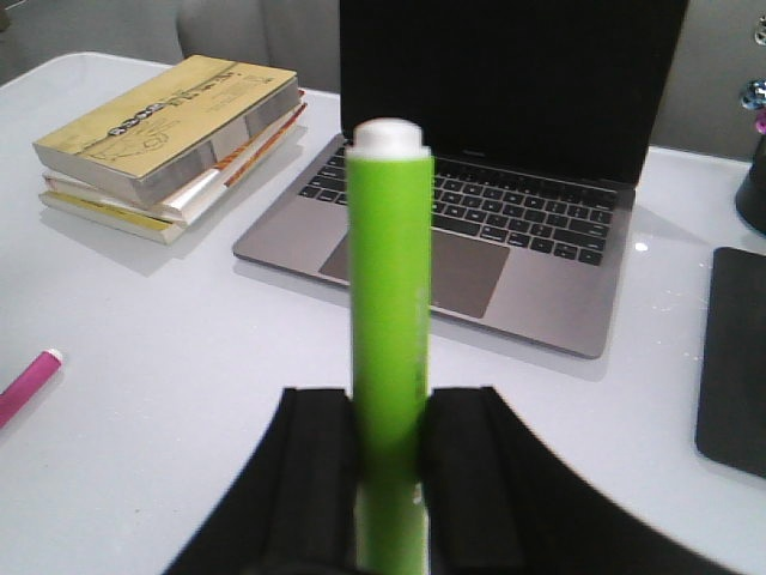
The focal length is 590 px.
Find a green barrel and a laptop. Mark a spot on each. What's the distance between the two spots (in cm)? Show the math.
Green barrel: at (389, 301), depth: about 10.1 cm
Laptop: at (503, 180), depth: about 55.2 cm
Difference in the image plane: about 14.7 cm
Depth difference = 55.2 - 10.1 = 45.1 cm
Total distance = sqrt(difference in the image plane^2 + depth difference^2) = sqrt(14.7^2 + 45.1^2) = 47.4 cm
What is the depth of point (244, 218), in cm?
54.2
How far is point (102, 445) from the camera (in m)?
0.375
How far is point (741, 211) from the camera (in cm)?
51.4
